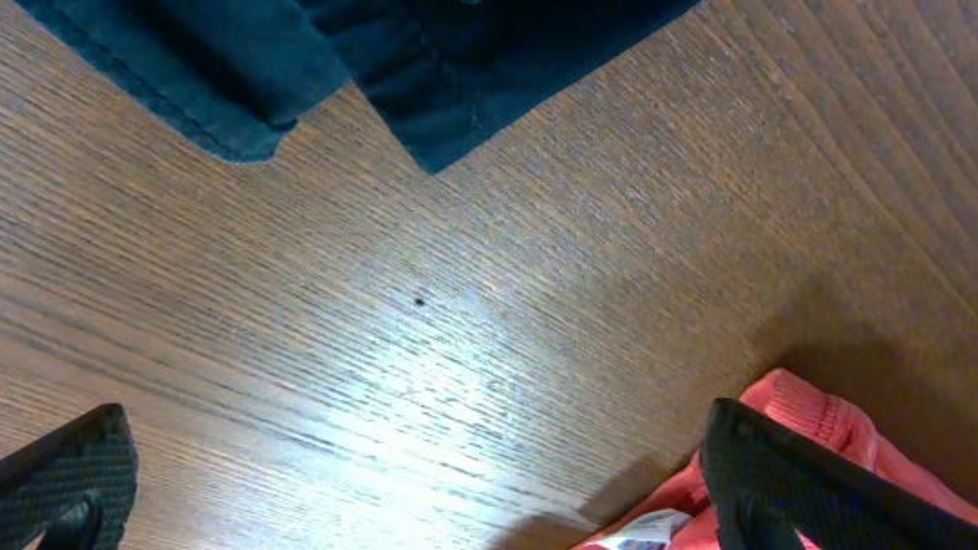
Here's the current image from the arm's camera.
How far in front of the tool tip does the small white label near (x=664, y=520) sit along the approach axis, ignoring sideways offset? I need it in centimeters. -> 7.8
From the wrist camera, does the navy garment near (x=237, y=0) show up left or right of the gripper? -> left
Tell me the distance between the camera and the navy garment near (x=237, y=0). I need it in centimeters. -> 9.0
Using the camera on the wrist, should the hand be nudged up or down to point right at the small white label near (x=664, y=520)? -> down
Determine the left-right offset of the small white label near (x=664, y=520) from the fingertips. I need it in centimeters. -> right 9.2
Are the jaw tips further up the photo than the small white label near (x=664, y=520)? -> yes
